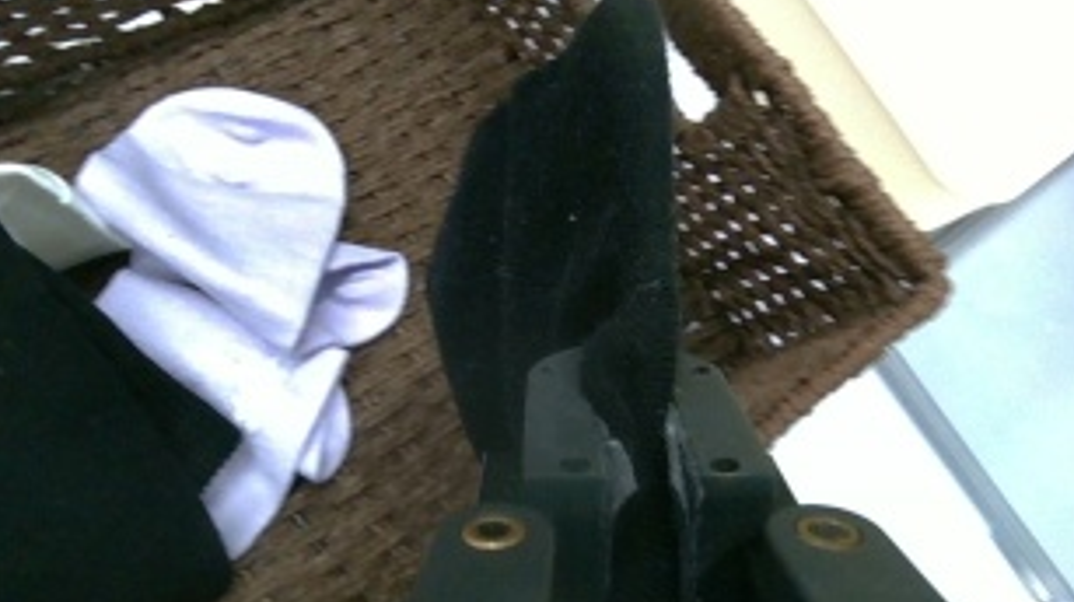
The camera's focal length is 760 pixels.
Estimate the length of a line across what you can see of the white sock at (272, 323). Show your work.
Real span ≈ 15.1 cm
Endpoints: (157, 102), (341, 456)
Apparent span = sqrt((341 - 157)^2 + (456 - 102)^2) = 399 px
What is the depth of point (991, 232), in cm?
38.8
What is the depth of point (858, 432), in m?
0.343
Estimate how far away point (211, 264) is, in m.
0.252
